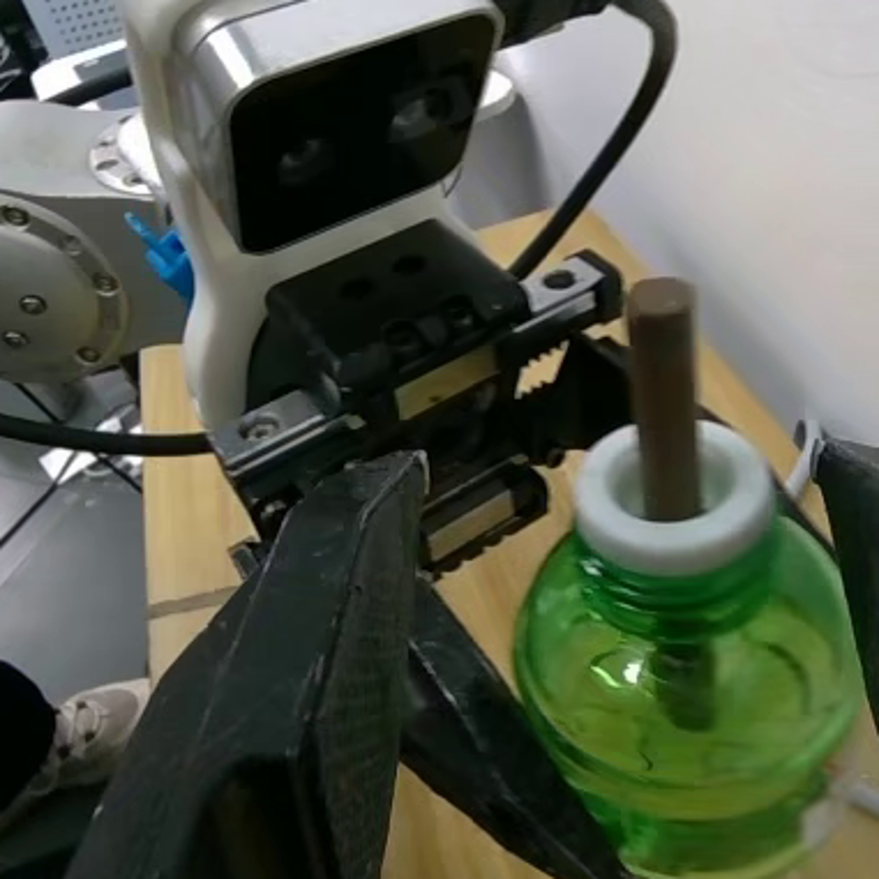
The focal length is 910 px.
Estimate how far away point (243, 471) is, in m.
0.14
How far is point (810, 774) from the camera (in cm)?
10.0
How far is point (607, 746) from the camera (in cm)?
10.5
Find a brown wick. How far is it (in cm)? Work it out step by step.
Location: (663, 395)
Edge pixels: (660, 277), (666, 520)
Size in the image = √((666 − 660)² + (520 − 277)²) = 243 px
True size ≈ 2.7 cm
Distance = focal length × true size ÷ size in the image = 910 × 2.7 ÷ 243 = 10.1 cm
